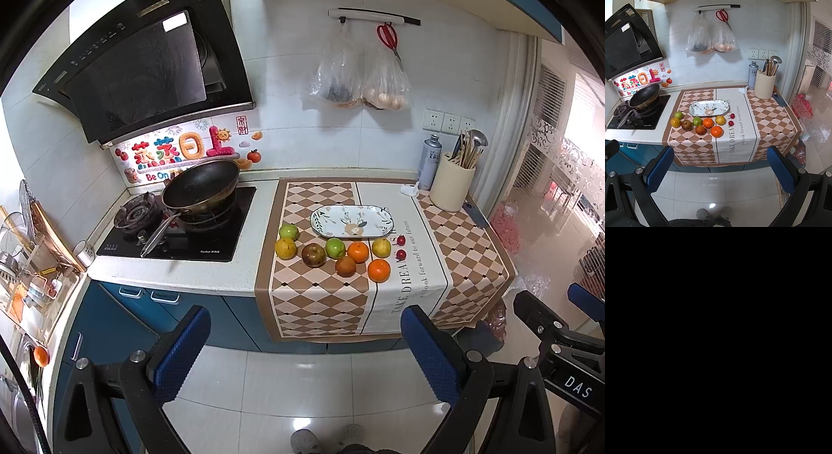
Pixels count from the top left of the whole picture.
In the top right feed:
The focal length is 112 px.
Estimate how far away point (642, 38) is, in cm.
51.1
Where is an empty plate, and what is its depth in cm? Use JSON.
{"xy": [694, 107], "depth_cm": 79.1}
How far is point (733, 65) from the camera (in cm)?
87.0
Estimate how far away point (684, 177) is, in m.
1.126
